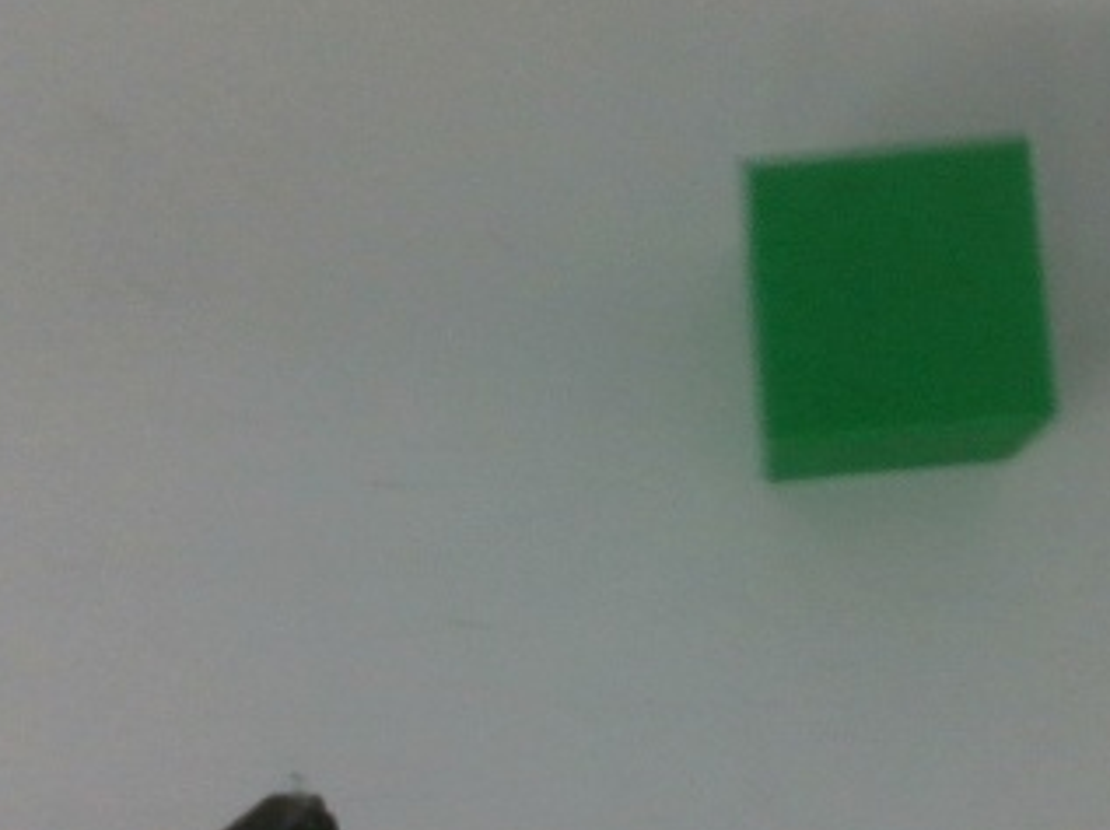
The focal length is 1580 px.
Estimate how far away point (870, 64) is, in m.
0.321
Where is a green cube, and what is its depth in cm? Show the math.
Pixel: (901, 309)
Opposite edges: (753, 323), (1046, 296)
Span in the image = √((1046 - 753)² + (323 - 296)²) = 294 px
Physical span ≈ 4.9 cm
Distance = focal length · physical span / span in the image = 1580 · 4.9 / 294 = 26.3 cm
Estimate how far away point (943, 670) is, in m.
0.306
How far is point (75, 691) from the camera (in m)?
0.307
